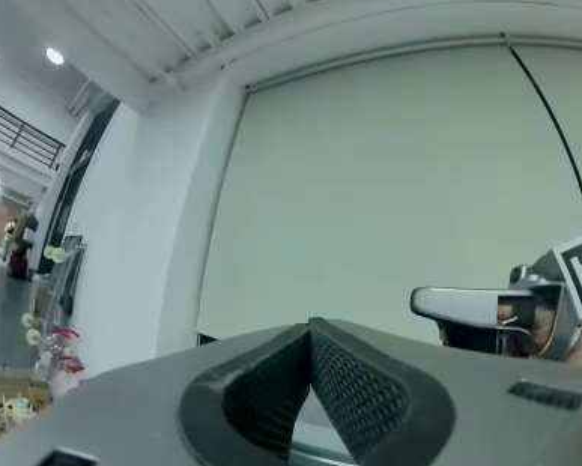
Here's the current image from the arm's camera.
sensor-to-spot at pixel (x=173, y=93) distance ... 152.3 cm
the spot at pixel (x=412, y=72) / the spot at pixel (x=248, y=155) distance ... 96.3 cm
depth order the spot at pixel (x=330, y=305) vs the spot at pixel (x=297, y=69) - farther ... The spot at pixel (x=297, y=69)
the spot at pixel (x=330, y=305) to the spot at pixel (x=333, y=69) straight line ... 123.6 cm
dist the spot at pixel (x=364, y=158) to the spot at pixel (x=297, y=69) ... 80.7 cm
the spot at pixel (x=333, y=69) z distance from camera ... 108.8 cm
